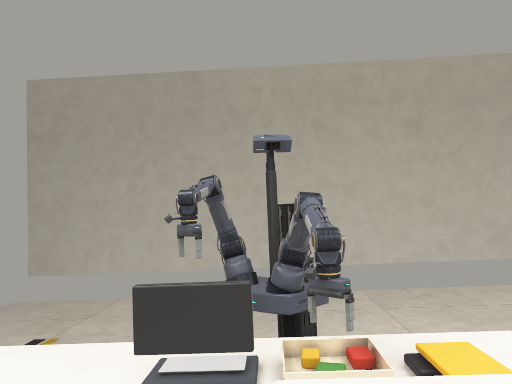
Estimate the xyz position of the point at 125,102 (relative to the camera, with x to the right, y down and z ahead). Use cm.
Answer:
(-297.6, -204.1, 877.8)

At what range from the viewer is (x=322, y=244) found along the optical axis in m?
1.027

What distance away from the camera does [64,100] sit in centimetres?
883.7

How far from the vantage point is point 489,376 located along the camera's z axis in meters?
0.648

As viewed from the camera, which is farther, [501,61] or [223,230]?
[501,61]

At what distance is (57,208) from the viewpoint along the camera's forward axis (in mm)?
8706

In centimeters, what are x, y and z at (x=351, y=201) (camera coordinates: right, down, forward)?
(209.8, 20.9, 845.7)

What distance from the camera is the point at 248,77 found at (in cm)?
869.8

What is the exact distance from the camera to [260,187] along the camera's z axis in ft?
28.058

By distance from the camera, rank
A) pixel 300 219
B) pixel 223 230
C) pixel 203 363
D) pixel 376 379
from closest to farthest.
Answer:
pixel 376 379 → pixel 203 363 → pixel 300 219 → pixel 223 230

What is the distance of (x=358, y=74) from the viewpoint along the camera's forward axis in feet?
28.226

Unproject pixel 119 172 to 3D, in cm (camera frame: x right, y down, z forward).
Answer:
(-308.4, -44.1, 869.6)

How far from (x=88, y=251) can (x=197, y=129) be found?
12.032 feet

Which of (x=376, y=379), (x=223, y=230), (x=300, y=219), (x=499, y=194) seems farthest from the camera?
(x=499, y=194)

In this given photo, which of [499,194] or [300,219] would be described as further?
[499,194]

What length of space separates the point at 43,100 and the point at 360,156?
732.7 centimetres

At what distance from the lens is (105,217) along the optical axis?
28.386ft

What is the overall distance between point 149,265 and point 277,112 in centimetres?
444.8

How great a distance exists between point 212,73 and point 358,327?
6628 mm

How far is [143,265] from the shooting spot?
856.0cm

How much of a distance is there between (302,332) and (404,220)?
7238 mm

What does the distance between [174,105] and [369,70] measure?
14.599ft

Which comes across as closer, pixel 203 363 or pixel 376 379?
pixel 376 379
